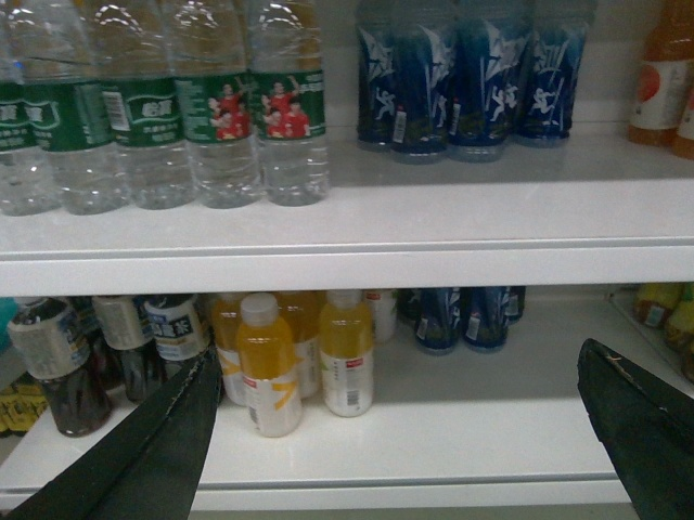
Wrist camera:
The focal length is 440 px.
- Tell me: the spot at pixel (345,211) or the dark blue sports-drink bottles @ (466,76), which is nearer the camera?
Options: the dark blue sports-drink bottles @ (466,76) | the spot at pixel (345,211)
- the spot at pixel (345,211)
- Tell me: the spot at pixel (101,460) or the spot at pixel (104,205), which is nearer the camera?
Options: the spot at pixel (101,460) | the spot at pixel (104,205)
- the spot at pixel (101,460)
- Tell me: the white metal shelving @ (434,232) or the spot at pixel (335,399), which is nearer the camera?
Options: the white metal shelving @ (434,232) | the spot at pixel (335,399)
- the white metal shelving @ (434,232)
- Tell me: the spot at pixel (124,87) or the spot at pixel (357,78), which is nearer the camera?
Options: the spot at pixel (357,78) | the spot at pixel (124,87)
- the spot at pixel (124,87)
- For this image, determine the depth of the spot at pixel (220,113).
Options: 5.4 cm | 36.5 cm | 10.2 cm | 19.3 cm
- 36.5 cm
